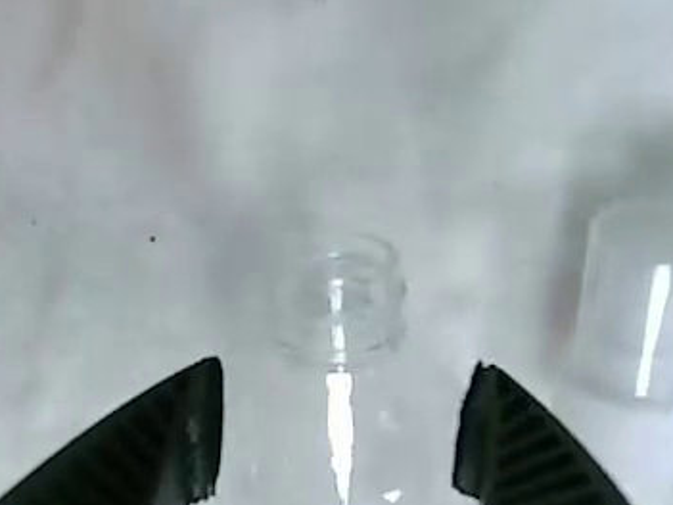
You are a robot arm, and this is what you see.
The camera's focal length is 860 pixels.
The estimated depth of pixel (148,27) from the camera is 13 centimetres.
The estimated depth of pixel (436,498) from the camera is 17 centimetres.
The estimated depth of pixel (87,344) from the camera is 15 centimetres.
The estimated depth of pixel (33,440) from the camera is 16 centimetres.
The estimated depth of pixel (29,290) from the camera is 15 centimetres.
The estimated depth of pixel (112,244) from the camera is 15 centimetres.
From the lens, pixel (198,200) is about 14 centimetres away.
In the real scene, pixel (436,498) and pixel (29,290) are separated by 9 centimetres, point to point.
